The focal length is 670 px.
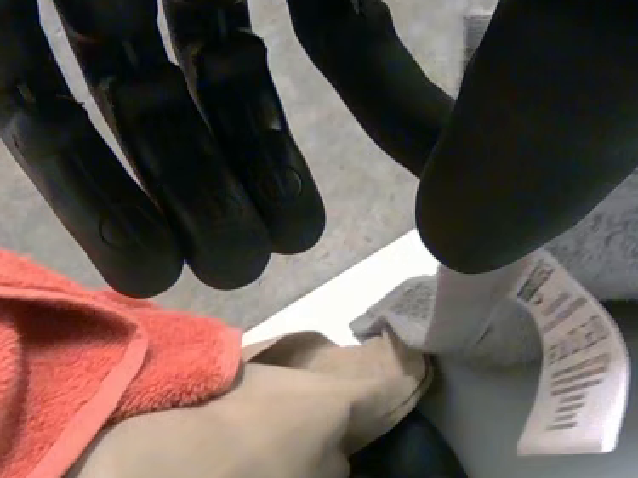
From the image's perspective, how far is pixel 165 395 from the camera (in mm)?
236

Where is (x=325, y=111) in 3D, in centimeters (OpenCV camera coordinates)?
(0.6, -11.6, 62.4)

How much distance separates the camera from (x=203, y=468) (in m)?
0.196

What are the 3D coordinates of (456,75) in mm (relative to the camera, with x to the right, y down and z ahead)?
(132, -156, 660)

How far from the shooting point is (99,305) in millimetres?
246

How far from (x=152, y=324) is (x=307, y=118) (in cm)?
38.3

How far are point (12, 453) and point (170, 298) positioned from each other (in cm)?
41.5

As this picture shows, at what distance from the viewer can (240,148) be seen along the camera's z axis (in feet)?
0.435

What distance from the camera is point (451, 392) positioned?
0.305 m

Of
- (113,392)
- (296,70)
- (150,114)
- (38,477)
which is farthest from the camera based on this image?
(296,70)

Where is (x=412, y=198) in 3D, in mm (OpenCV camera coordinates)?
(90, -39, 658)

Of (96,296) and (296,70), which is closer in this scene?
(96,296)

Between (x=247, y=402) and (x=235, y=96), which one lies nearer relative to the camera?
(x=235, y=96)

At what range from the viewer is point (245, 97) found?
134mm

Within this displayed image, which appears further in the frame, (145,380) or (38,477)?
(145,380)

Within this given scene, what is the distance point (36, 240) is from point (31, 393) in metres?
0.403

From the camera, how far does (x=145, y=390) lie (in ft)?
0.768

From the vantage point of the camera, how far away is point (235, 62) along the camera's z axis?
0.134 meters

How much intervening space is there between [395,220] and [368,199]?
0.114 ft

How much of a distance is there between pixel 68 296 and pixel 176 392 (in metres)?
0.053

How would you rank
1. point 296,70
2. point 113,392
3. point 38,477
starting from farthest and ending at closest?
1. point 296,70
2. point 113,392
3. point 38,477

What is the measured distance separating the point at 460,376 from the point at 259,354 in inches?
4.02

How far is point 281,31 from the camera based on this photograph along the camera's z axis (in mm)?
606
